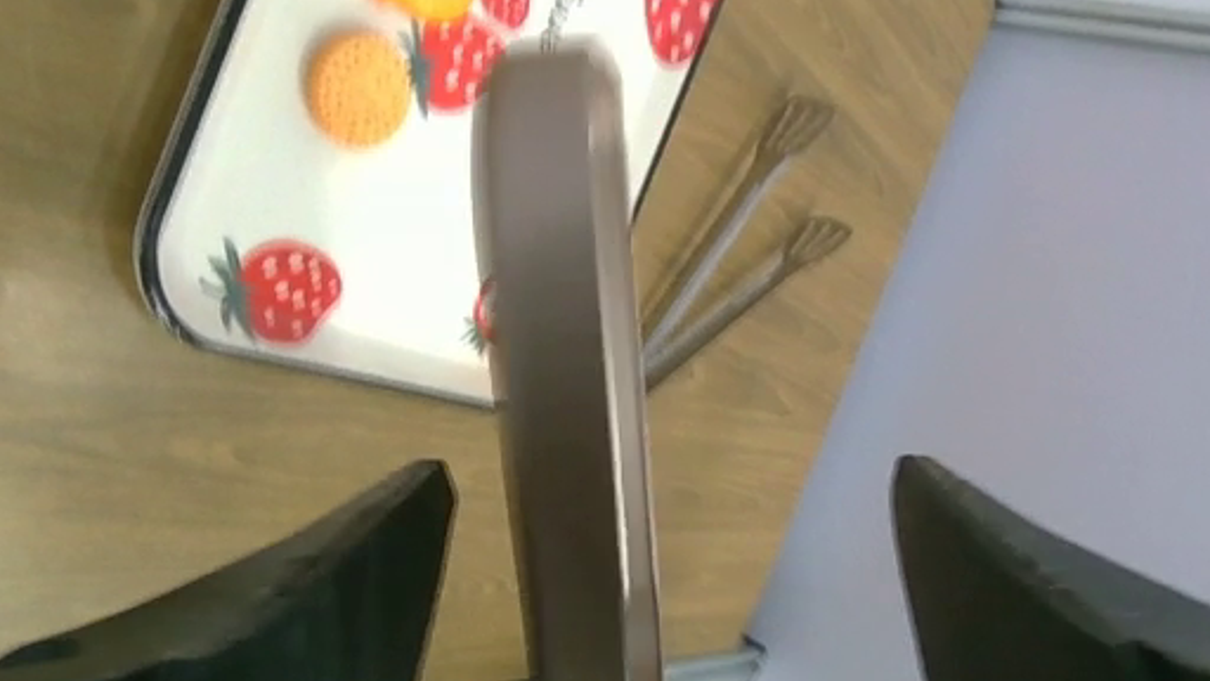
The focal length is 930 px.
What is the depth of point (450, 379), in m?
0.492
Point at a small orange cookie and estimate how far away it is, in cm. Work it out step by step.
Pixel: (358, 95)
Opposite edges: (359, 29), (359, 147)
Apparent size = 147 - 29 = 118 px
Real size ≈ 4.9 cm
Distance from the camera = focal length * real size / apparent size = 930 * 4.9 / 118 = 38.6 cm
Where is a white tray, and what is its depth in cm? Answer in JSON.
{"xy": [369, 228], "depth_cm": 43.1}
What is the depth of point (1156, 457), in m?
0.836
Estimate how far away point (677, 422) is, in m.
0.709
